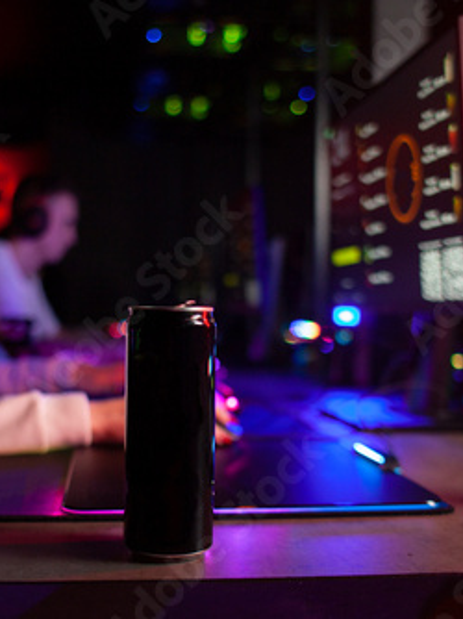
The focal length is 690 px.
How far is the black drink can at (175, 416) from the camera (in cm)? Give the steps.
Edges: (172, 306), (169, 557)
Physical size ≈ 18.1 cm
Size in pixels = √((172 - 169)² + (557 - 306)²) = 251 px
Depth = focal length × physical size / size in pixels = 690 × 18.1 / 251 = 49.8 cm
